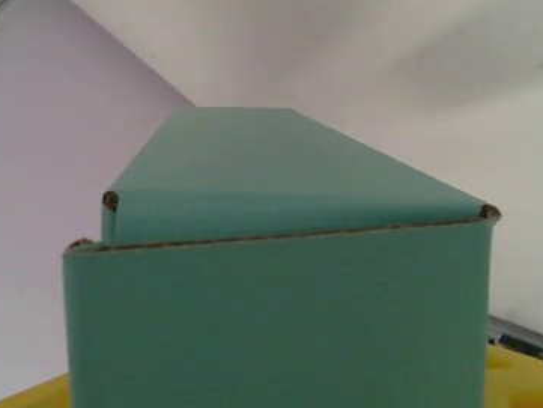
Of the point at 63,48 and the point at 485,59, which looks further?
the point at 63,48

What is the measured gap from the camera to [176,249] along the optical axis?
0.05 m

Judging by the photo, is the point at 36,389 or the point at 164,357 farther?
the point at 36,389

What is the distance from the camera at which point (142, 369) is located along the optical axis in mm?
56

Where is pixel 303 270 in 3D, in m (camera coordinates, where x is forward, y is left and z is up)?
(0.056, -0.003, -0.006)

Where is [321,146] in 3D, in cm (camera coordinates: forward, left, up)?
(9.5, -0.8, 0.9)

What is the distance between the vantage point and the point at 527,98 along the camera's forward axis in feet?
0.72

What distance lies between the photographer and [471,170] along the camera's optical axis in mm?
320

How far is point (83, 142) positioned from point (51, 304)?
211 millimetres

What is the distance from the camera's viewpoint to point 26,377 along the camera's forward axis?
29.99 inches

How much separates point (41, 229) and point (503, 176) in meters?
0.62

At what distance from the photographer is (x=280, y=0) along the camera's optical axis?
29.9 cm

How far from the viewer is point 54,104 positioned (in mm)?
750

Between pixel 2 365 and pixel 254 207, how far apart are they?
80.1cm

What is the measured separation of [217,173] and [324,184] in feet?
0.04

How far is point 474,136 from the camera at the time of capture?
0.28 m

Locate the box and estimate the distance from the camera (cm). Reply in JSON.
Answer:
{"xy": [276, 362], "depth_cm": 5.7}

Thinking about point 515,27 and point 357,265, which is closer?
point 357,265
